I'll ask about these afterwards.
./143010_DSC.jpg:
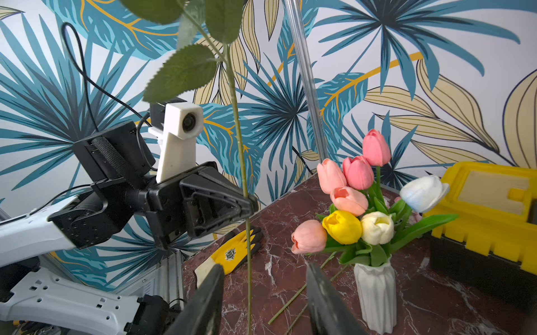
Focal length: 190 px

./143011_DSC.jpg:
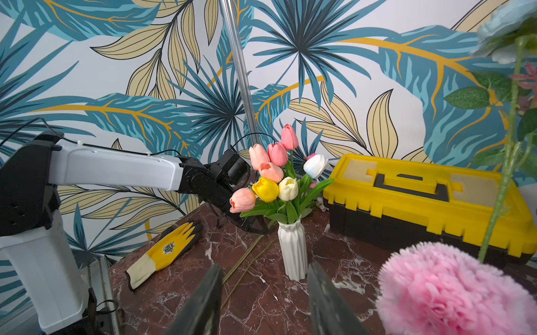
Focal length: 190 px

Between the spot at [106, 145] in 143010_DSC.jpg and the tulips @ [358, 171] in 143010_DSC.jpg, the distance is 0.307 metres.
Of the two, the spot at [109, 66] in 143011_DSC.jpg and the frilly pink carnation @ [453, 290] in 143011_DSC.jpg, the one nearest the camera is the frilly pink carnation @ [453, 290] in 143011_DSC.jpg.
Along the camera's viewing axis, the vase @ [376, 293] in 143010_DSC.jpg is 0.301 metres out.
